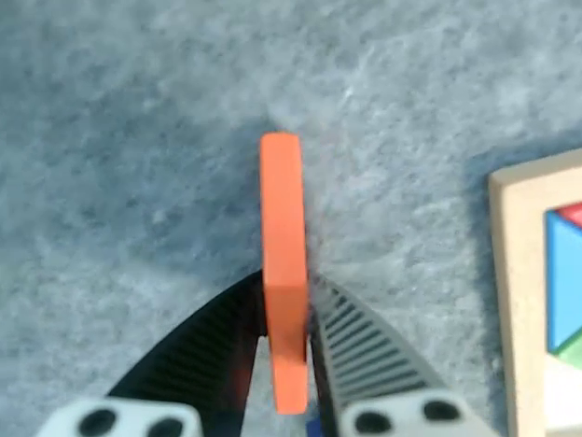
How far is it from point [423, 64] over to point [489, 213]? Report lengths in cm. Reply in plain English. Between point [423, 64] and point [489, 213], the distance is 4.3 cm.
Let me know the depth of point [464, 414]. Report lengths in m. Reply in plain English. Measured from the camera, point [464, 414] is 0.072 m away.
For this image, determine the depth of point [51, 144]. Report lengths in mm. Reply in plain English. Along the camera's viewing axis, point [51, 144] is 107 mm out.
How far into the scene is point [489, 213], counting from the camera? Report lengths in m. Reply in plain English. Relative to the camera, point [489, 213] sits at a depth of 0.111 m.
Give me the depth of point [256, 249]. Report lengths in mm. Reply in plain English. Point [256, 249] lies at roughly 120 mm from the camera.
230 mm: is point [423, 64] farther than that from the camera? No.
